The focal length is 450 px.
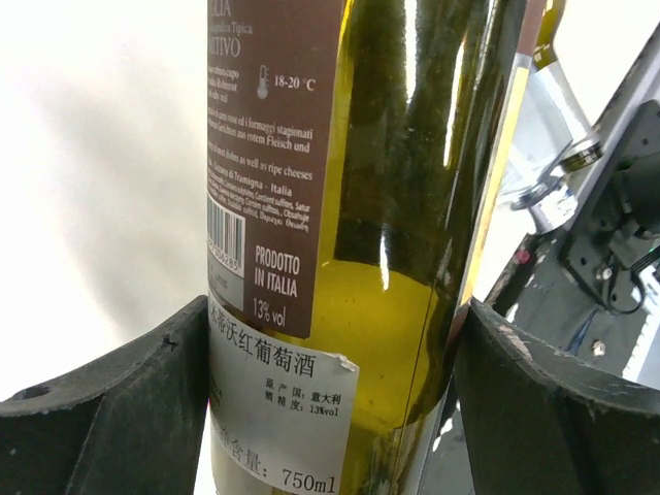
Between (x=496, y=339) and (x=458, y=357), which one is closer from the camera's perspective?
(x=496, y=339)

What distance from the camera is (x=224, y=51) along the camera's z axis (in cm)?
8.7

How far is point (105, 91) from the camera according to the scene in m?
0.216

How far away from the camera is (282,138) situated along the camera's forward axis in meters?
0.083

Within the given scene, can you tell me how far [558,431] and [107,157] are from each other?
0.698 ft

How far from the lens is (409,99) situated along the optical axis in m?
0.079

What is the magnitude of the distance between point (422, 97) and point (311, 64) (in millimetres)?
20

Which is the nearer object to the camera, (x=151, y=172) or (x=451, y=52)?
(x=451, y=52)

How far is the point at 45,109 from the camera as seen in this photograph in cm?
20.4

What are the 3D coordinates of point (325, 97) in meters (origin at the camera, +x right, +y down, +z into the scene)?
(-0.001, -0.026, 0.079)

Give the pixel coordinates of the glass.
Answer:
(383,206)

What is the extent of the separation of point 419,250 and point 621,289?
1.035 ft

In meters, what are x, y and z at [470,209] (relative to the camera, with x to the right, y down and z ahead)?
(0.030, -0.008, 0.093)

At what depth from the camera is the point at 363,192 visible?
0.085 meters

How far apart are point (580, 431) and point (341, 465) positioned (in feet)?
0.202

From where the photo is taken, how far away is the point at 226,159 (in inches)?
3.63

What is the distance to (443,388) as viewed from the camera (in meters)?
0.114

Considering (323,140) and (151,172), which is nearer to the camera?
(323,140)
